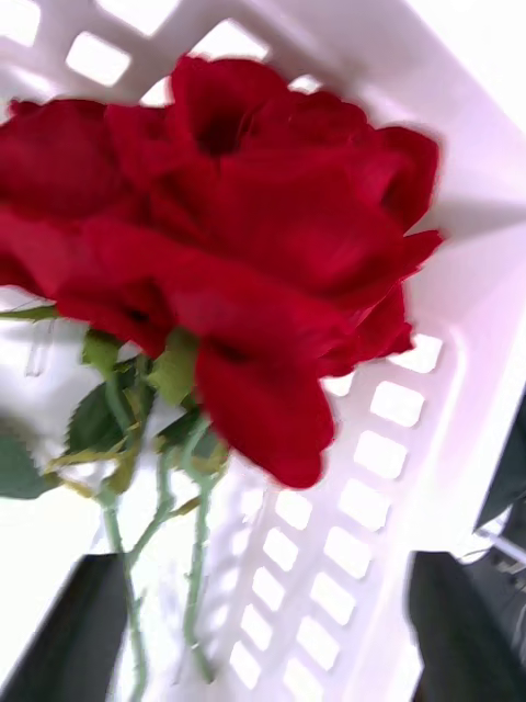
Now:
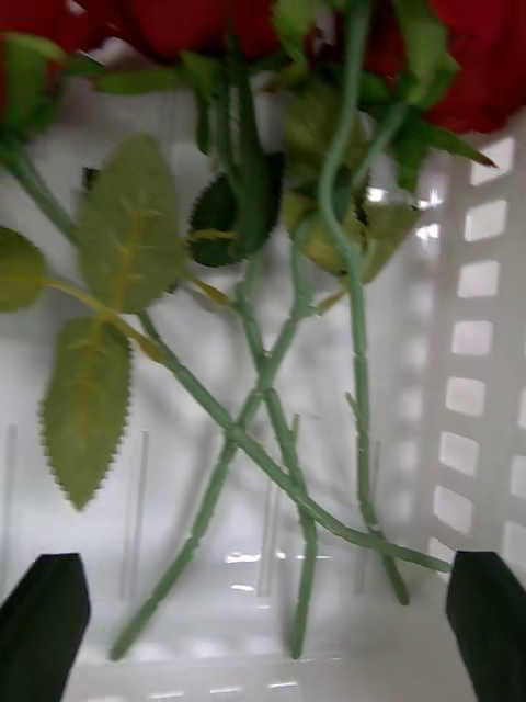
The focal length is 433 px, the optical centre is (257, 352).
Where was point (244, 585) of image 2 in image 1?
out of view
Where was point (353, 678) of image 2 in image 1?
out of view
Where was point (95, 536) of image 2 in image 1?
out of view
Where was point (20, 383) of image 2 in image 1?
out of view
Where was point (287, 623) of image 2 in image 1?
out of view
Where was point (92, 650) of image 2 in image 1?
out of view
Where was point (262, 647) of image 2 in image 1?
out of view
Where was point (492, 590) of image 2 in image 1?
on the gripper
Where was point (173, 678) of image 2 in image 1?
out of view
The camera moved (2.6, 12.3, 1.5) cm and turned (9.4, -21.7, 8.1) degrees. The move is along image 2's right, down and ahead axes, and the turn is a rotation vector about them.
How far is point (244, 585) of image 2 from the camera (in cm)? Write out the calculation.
Match in image 1: out of view, so can't triangulate
Depth by eye ≈ 18.9 cm
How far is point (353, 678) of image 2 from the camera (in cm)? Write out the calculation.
Match in image 1: out of view, so can't triangulate
Depth by eye ≈ 18.9 cm
